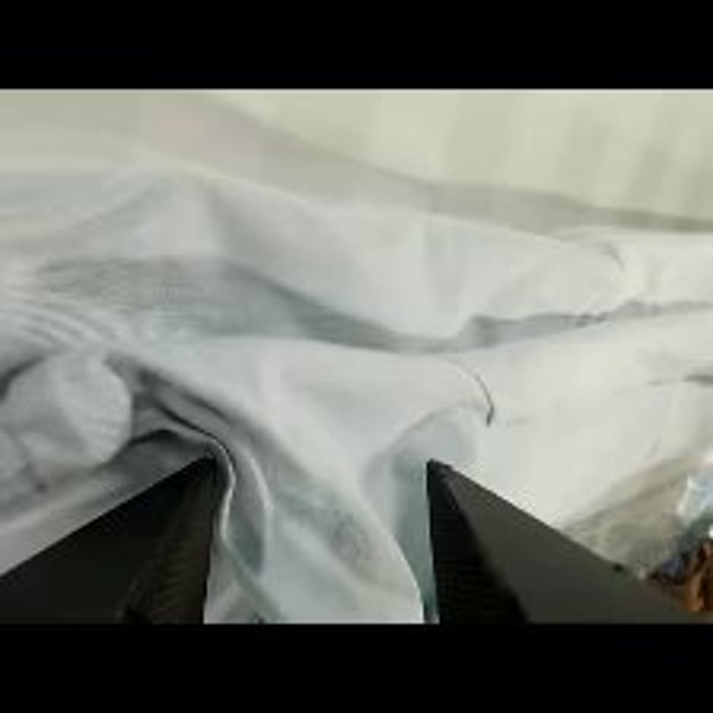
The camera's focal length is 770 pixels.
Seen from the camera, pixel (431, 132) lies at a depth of 25.7 cm.
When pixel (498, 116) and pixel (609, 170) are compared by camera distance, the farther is pixel (609, 170).
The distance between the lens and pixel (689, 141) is 40.7 cm.
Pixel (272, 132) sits 21.0 cm from the camera.
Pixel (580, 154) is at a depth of 33.3 cm.
